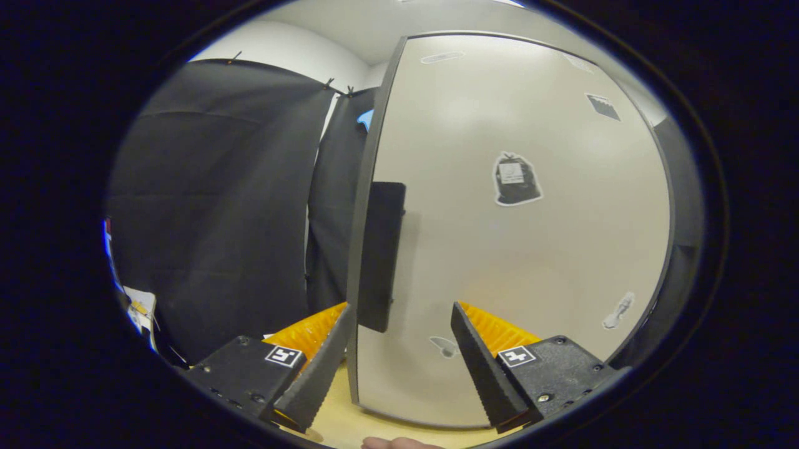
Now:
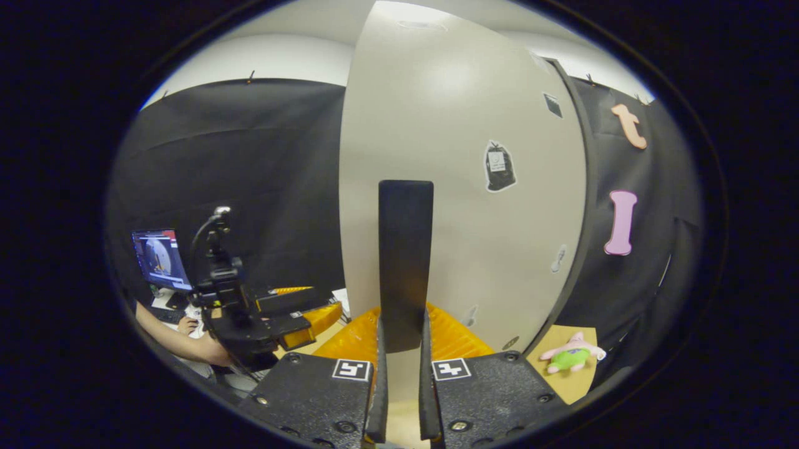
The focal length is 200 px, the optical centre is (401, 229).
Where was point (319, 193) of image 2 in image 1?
[259, 203]
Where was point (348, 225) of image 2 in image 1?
moved
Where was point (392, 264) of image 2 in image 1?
moved
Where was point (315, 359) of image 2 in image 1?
on the gripper
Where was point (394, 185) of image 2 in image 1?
moved
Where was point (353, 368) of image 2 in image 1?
on the gripper
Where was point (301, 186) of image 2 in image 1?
[242, 192]
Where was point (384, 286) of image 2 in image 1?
moved
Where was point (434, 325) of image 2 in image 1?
moved
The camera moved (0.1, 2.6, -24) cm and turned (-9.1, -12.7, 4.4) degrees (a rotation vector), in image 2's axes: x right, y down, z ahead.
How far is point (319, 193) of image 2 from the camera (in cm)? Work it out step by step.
Match in image 1: (259, 203)
Lens distortion: too large to triangulate
Estimated depth ≈ 101.7 cm
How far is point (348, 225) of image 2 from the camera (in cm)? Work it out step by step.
Match in image 1: it moved, so can't triangulate
Estimated depth ≈ 13.0 cm
